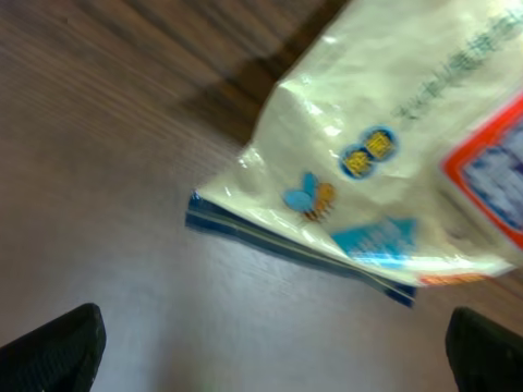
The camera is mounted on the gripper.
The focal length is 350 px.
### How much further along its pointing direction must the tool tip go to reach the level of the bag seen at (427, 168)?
4.0 centimetres

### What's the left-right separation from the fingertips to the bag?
right by 5.1 centimetres

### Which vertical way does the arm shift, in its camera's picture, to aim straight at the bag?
up

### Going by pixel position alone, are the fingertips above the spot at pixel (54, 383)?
yes

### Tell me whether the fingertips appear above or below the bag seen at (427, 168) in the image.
below

